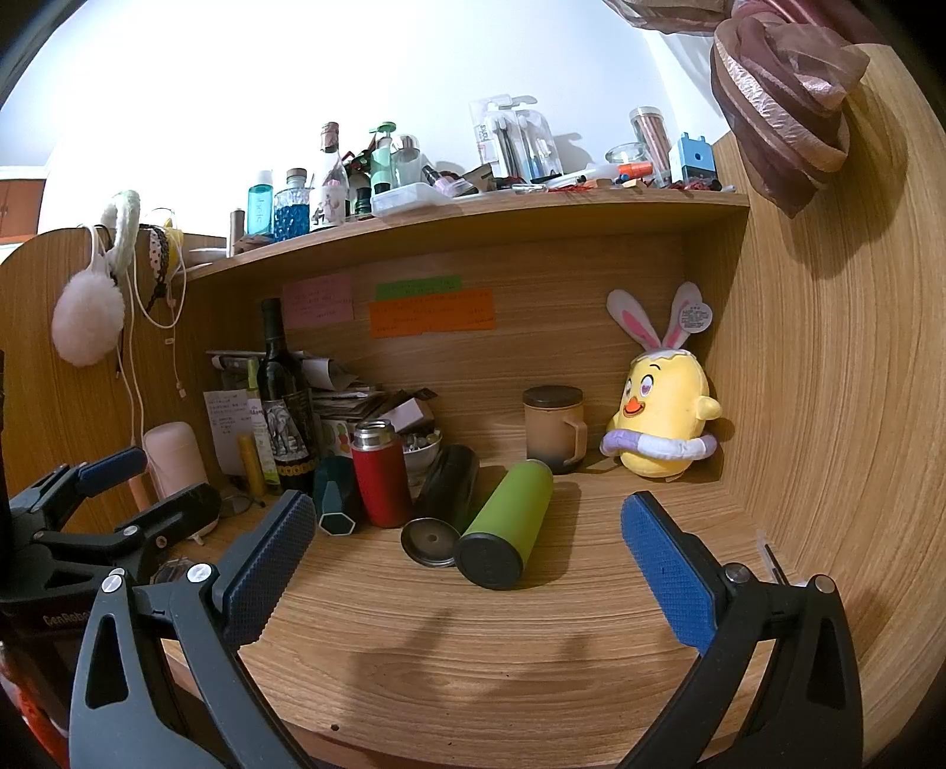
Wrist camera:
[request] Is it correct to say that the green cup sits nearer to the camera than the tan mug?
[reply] yes
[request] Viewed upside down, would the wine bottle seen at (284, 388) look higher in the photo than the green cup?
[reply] no
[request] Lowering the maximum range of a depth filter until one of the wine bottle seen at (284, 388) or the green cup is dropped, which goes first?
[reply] the wine bottle
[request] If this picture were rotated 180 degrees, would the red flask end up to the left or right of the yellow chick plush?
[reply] right
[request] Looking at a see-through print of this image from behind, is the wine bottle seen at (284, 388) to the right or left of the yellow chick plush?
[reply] right
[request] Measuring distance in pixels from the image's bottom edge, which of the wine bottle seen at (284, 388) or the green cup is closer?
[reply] the green cup
